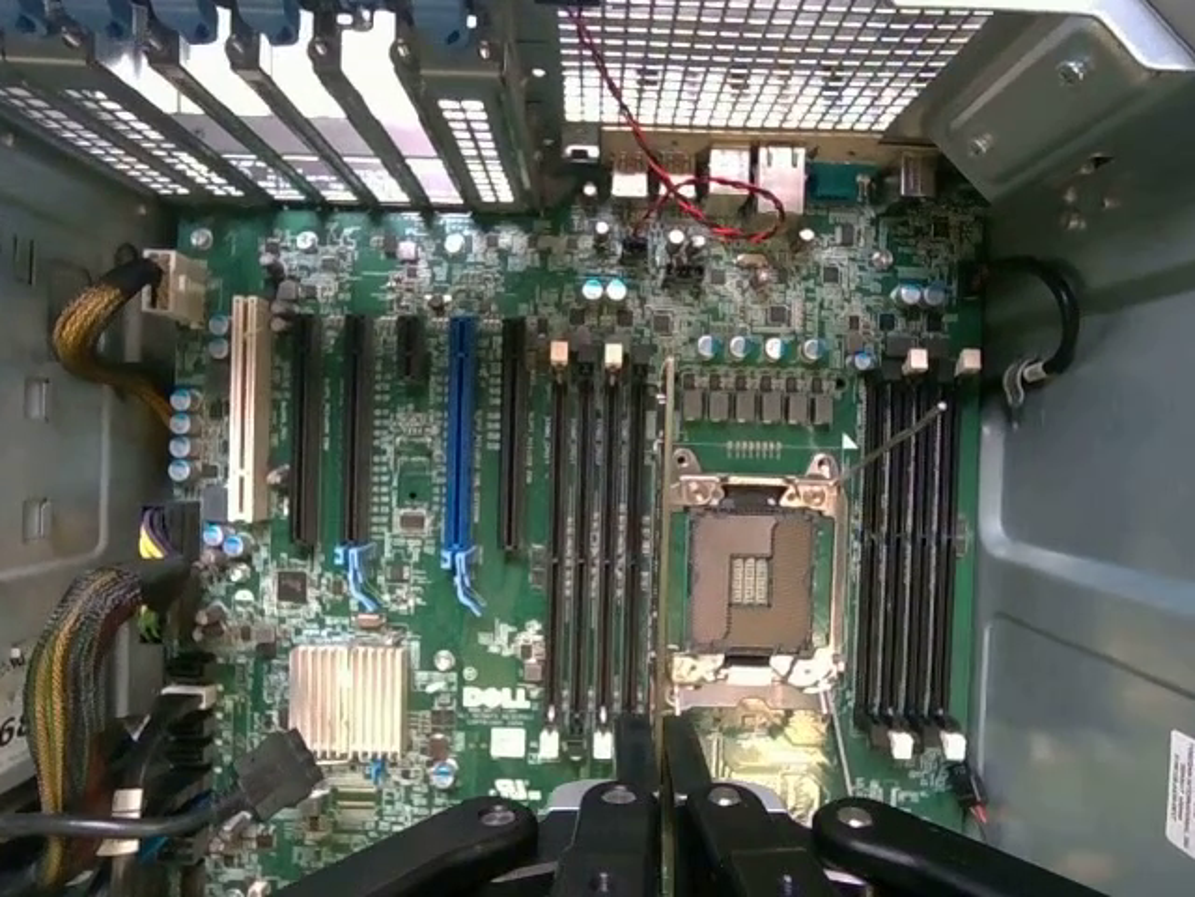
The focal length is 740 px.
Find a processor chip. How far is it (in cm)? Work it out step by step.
Pixel: (749, 559)
Edge pixels: (750, 653), (753, 515)
Size in the image = √((753 - 750)² + (653 - 515)²) = 138 px
Physical size ≈ 5.5 cm
Depth = focal length · physical size / size in the image = 740 · 5.5 / 138 = 29.5 cm
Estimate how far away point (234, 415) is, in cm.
27.8
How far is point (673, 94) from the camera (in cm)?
23.2
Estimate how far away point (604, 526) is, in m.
0.293
